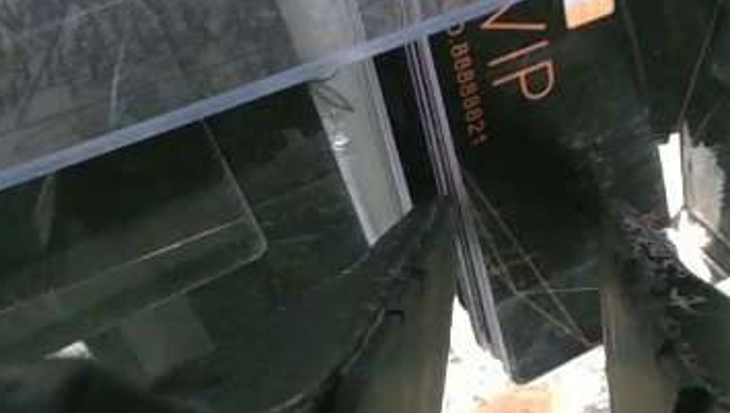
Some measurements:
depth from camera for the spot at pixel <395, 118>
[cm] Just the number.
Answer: 13.0
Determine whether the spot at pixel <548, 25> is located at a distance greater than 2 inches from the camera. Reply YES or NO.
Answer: YES
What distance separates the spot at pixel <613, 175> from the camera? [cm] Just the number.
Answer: 13.8
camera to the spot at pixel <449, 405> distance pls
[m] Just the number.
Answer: 0.224
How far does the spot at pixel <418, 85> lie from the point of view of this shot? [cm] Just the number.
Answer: 12.4
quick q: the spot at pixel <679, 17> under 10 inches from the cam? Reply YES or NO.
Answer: YES
